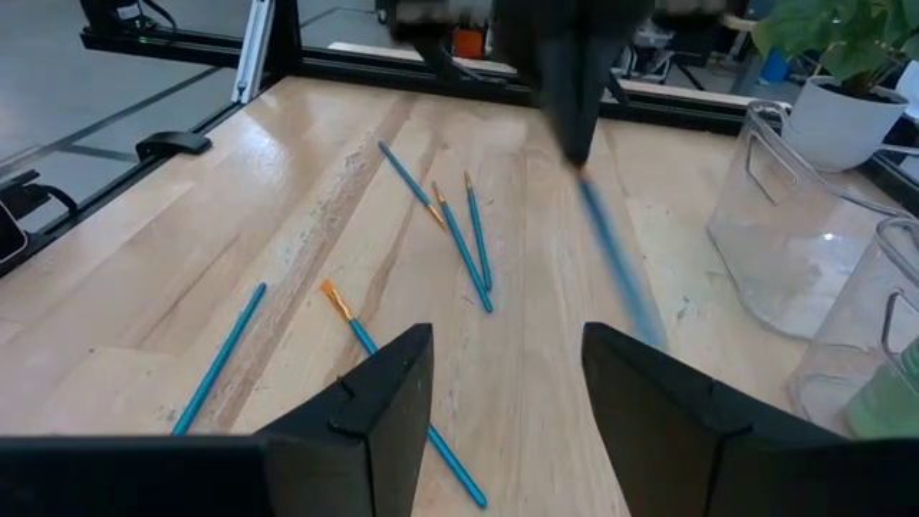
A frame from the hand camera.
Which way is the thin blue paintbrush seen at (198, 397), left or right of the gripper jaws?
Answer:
I'd say left.
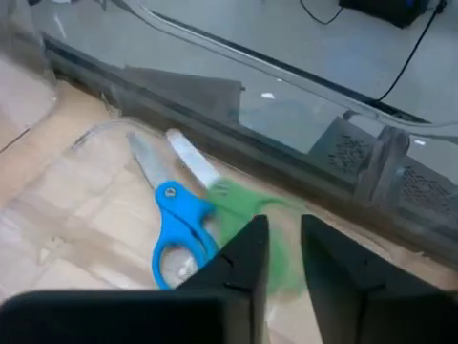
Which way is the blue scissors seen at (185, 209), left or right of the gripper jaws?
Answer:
I'd say left.
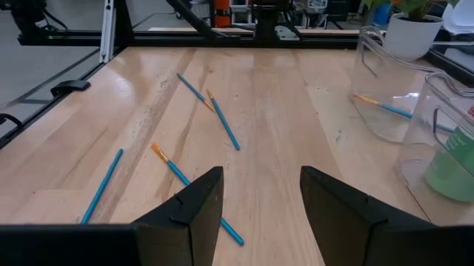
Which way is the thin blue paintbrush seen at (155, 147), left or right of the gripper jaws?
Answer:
I'd say left.
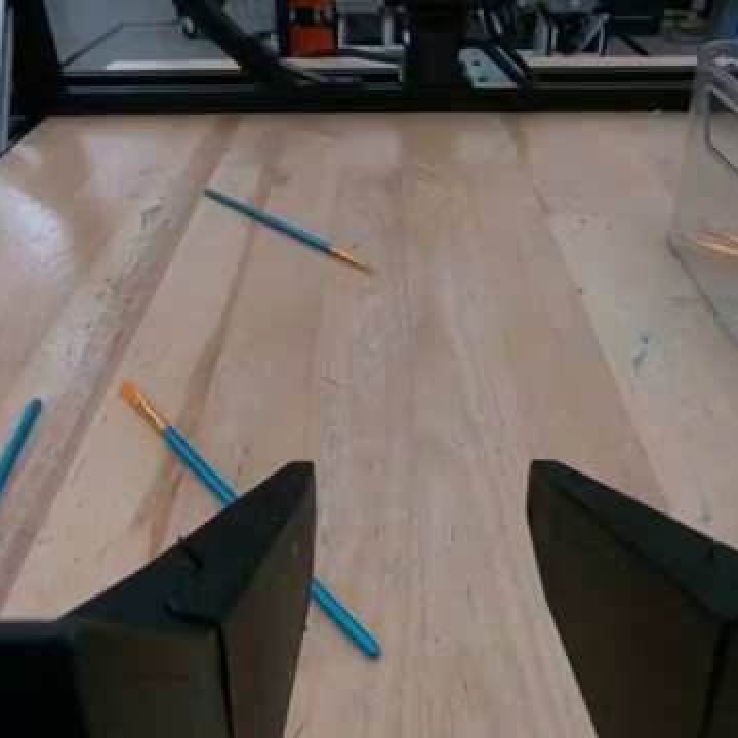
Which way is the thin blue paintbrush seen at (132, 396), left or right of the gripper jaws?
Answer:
I'd say left.
